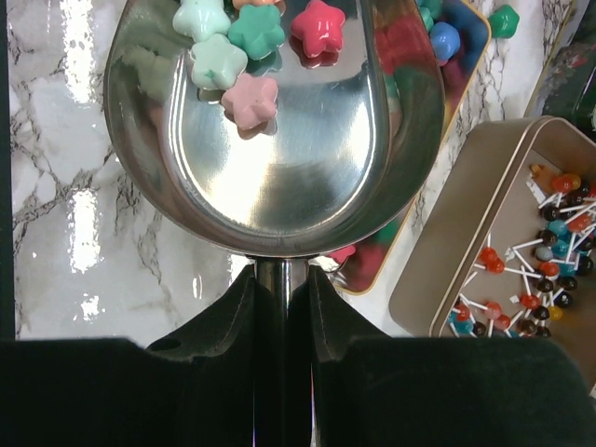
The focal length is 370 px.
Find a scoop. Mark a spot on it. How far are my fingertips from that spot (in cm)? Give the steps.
Where the fingertips would meet: at (285, 273), depth ~ 14.9 cm
Scoop: at (289, 191), depth ~ 15.0 cm
Forward = object depth - fingertip depth = 15.0 - 14.9 = 0.1 cm
Right of the fingertips ~ 0.1 cm
Down from the fingertips ~ -3.4 cm
Distance = sqrt(forward**2 + right**2 + down**2) = sqrt(0.1**2 + 0.1**2 + (-3.4)**2) = 3.4 cm
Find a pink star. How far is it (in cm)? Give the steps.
Pixel: (249, 101)
Edge pixels: (232, 114), (275, 82)
Size in the image = sqrt((275 - 232)**2 + (114 - 82)**2) = 54 px
Physical size ~ 2.3 cm
Depth = focal length * physical size / size in the image = 370 * 2.3 / 54 = 15.8 cm
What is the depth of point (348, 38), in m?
0.161
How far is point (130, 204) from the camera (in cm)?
22.7
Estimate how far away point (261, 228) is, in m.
0.145
